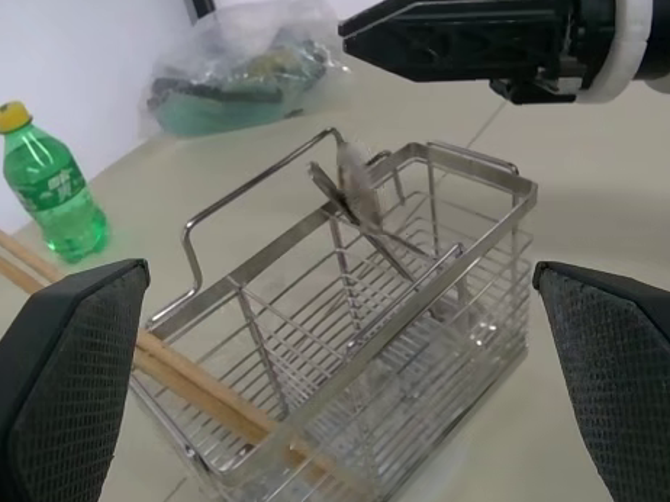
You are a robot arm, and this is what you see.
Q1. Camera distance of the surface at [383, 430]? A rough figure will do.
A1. Around 28 centimetres.

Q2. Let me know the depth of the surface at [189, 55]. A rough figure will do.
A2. Roughly 69 centimetres from the viewpoint.

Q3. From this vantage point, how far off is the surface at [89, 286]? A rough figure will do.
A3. Depth: 8 centimetres.

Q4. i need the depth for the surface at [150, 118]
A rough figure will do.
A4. Roughly 67 centimetres.

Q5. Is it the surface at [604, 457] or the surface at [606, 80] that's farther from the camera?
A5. The surface at [606, 80] is the more distant one.

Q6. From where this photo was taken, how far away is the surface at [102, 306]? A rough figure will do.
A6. It's roughly 8 centimetres from the lens.

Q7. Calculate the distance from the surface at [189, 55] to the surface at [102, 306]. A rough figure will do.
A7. Roughly 68 centimetres.

